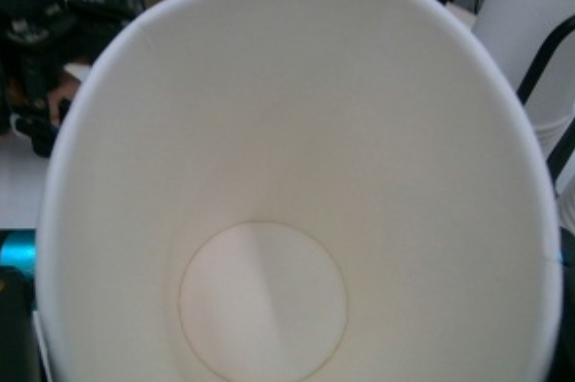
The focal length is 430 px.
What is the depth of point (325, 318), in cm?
12.2
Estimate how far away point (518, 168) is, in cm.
7.1
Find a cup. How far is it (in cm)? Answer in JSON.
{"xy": [290, 233], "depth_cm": 13.4}
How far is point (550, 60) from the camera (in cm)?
21.9
